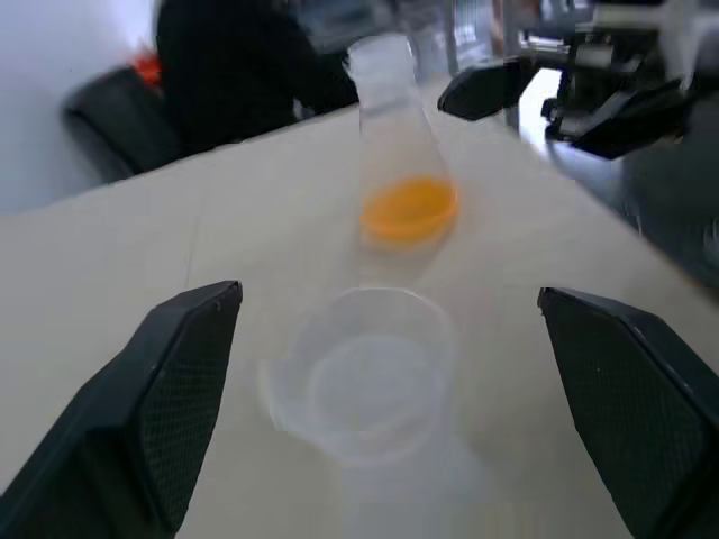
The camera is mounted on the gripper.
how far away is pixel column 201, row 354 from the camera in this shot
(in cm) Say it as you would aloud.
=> eight centimetres
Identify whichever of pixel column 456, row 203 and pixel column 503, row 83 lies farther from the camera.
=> pixel column 456, row 203
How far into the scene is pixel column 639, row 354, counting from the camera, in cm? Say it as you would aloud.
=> seven centimetres
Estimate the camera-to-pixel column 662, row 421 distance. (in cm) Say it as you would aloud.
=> six centimetres
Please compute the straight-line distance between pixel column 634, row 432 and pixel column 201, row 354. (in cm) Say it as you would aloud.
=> seven centimetres
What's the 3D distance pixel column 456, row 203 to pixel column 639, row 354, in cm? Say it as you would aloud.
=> thirty-five centimetres
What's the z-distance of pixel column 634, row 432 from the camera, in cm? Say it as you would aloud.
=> seven centimetres
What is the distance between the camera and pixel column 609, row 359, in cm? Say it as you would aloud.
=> seven centimetres
